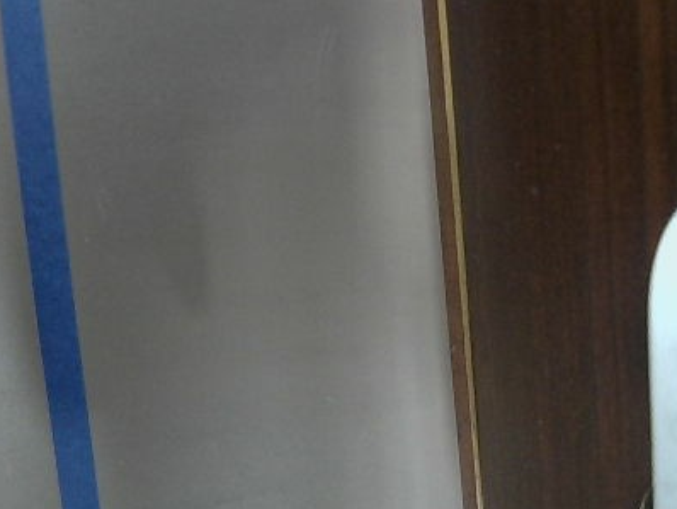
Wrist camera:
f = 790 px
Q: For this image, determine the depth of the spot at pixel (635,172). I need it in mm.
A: The camera is 166 millimeters from the spot at pixel (635,172).
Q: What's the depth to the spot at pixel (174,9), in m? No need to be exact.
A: Looks like 0.23 meters.
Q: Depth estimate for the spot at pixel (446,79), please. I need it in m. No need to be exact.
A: Around 0.25 meters.
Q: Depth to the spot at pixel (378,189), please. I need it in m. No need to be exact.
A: Around 0.25 meters.
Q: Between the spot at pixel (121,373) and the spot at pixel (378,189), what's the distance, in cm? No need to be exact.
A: Roughly 10 centimeters in a straight line.
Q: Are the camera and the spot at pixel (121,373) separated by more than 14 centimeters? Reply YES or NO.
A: YES
